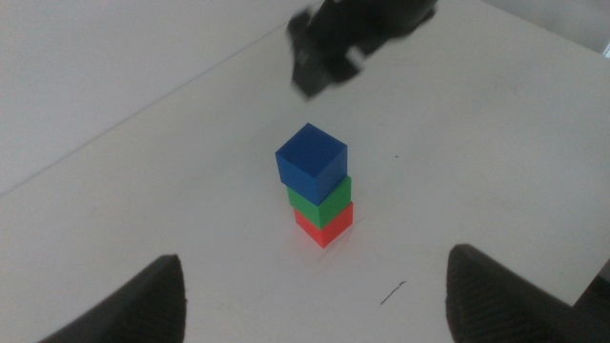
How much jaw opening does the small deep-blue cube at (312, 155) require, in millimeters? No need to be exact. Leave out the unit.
68
